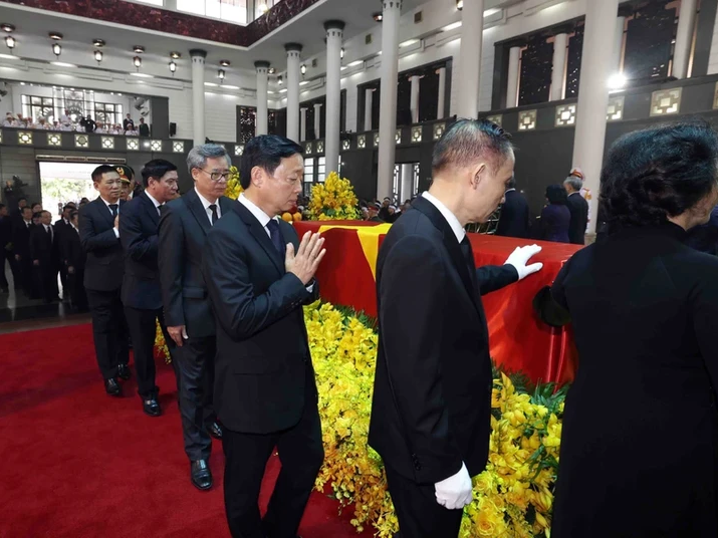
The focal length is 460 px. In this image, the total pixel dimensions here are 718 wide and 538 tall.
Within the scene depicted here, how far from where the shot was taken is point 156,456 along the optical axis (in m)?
2.60

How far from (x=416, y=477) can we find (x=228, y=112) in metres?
21.5

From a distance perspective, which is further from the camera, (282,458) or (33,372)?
(33,372)

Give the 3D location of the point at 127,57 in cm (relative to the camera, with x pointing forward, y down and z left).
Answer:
(1766, -831, 911)

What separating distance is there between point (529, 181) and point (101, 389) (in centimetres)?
953

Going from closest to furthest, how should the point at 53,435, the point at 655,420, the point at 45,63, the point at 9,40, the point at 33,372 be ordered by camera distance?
the point at 655,420 < the point at 53,435 < the point at 33,372 < the point at 9,40 < the point at 45,63

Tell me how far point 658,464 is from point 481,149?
2.64 feet

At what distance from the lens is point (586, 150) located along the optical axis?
7.64 m

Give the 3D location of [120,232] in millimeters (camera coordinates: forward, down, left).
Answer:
(2831, -231, 1506)

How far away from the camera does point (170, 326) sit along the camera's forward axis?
7.56 ft

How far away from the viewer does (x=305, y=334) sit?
166 cm

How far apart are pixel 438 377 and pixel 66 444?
8.86 ft

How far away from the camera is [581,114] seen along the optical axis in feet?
24.8

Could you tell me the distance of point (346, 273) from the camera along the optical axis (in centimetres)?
323

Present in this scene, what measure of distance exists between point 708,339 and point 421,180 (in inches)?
495

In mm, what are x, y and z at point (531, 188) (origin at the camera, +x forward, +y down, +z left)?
(10392, -1828, -3897)

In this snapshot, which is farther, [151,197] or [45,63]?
[45,63]

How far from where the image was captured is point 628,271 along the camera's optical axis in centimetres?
100

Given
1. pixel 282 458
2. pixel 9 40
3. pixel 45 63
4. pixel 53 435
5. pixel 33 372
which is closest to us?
pixel 282 458

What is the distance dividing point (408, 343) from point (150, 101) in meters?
20.9

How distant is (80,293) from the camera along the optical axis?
6020 millimetres

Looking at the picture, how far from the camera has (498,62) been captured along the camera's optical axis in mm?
11546

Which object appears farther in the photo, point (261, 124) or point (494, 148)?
point (261, 124)
